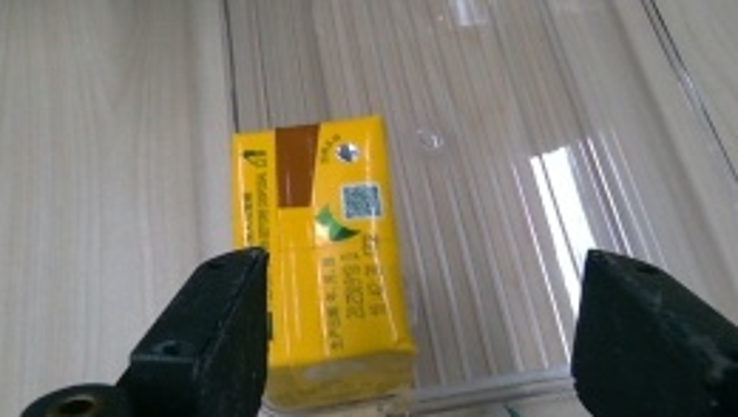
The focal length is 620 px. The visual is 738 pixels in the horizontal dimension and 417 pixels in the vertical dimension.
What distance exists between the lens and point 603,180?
28.0 centimetres

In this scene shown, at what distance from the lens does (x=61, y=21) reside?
0.34 m

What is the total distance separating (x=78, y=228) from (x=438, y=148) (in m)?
0.17

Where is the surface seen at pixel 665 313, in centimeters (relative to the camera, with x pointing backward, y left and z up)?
(-7.7, -3.7, -1.3)

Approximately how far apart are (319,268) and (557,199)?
0.17 m

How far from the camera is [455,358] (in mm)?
245

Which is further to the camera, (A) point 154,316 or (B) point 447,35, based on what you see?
(B) point 447,35

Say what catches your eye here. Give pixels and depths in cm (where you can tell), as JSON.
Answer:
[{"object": "clear plastic tray", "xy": [557, 120]}, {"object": "yellow drink carton", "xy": [330, 259], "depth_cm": 14.4}]

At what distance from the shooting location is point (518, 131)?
0.29 meters

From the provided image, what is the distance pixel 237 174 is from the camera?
0.514 feet

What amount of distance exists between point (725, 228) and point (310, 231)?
0.679 ft

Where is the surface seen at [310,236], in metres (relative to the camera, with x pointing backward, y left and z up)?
(-0.147, 0.014, -0.007)

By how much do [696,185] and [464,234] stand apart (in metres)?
0.11

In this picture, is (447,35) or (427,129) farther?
(447,35)

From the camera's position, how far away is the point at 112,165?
0.29 metres

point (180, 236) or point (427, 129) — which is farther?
point (427, 129)

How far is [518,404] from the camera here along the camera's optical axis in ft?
0.77

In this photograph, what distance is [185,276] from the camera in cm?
26.6
